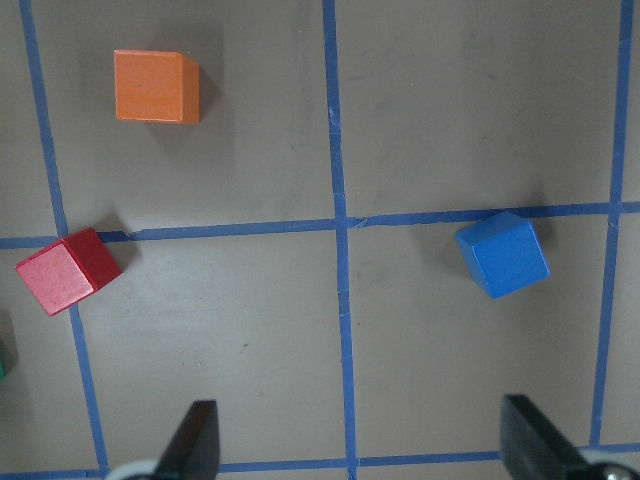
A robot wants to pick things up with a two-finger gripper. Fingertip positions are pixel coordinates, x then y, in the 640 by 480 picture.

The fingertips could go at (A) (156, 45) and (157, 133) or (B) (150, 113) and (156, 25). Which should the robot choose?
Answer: A

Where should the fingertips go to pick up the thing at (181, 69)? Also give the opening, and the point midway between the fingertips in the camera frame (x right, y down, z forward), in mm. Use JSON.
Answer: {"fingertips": [[155, 147], [164, 31]], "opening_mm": 89, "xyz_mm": [-128, -117, 365]}

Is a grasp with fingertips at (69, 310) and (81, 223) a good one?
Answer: Yes

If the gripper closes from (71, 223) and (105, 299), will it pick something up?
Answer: Yes

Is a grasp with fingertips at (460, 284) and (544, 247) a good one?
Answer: Yes

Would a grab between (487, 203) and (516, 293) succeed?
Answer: Yes

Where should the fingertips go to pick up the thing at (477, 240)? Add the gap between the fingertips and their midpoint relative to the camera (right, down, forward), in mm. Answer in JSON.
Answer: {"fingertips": [[456, 268], [537, 234]], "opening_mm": 71, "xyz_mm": [146, 10, 388]}

